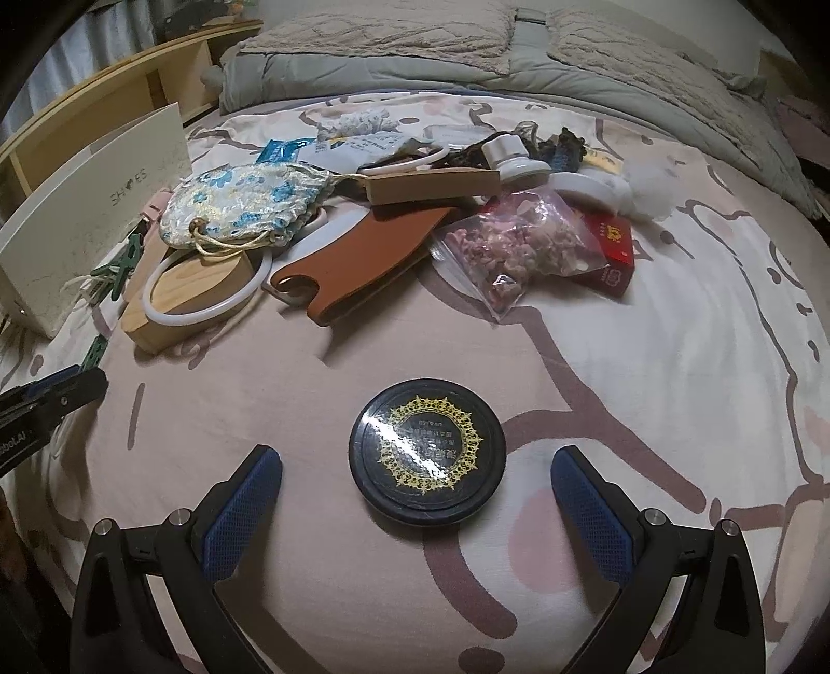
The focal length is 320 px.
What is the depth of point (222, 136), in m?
0.343
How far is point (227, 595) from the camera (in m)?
0.073
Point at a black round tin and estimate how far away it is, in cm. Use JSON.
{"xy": [428, 452], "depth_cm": 9.0}
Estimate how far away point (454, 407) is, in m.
0.098
